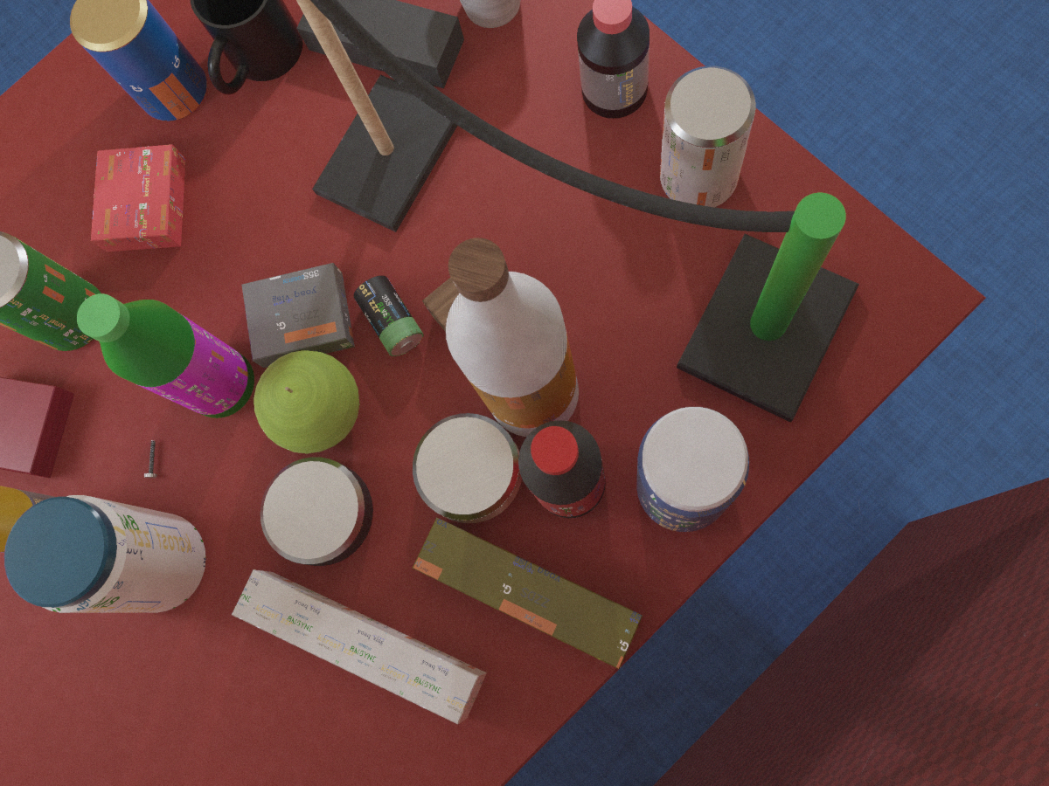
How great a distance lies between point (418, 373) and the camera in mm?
809

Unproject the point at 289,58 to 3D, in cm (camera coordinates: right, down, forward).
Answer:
(-21.4, -30.6, 87.6)

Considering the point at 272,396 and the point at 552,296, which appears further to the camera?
the point at 272,396

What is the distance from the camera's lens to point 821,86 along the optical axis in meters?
1.61

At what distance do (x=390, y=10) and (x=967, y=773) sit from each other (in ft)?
2.41

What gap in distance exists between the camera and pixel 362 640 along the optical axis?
72.2 centimetres

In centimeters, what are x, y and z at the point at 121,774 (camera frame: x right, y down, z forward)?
(-32.0, 30.3, 76.2)

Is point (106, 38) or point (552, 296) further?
point (106, 38)

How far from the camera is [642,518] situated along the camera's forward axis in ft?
2.50

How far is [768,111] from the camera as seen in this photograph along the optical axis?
160.9 cm

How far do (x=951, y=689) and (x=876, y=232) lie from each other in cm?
36.1

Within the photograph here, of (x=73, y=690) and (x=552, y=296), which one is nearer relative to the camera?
(x=552, y=296)

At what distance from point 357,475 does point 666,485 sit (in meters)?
0.28

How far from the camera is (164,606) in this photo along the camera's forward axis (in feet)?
2.50

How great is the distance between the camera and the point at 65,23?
1.80 m

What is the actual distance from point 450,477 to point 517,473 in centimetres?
5.3

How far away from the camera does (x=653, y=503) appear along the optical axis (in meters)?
0.66
